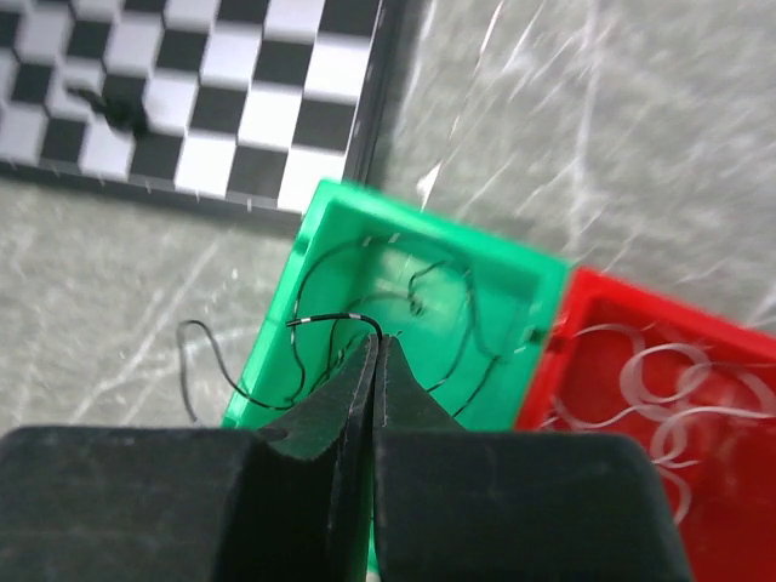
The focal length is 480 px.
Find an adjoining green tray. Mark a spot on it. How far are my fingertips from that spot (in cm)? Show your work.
Where the fingertips would meet: at (380, 348), depth ≈ 14.9 cm
Adjoining green tray: at (515, 284), depth ≈ 22.9 cm
Ahead = object depth − fingertip depth = 22.9 − 14.9 = 8.0 cm
Right of the fingertips ≈ 6.2 cm
Down from the fingertips ≈ -2.1 cm
Total distance = √(ahead² + right² + down²) = √(8.0² + 6.2² + (-2.1)²) = 10.3 cm
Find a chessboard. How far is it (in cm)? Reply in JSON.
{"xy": [260, 91], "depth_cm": 29.4}
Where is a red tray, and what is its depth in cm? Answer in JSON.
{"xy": [725, 526], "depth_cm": 21.7}
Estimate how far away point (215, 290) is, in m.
0.31
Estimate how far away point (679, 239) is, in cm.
26.8
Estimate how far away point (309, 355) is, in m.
0.26
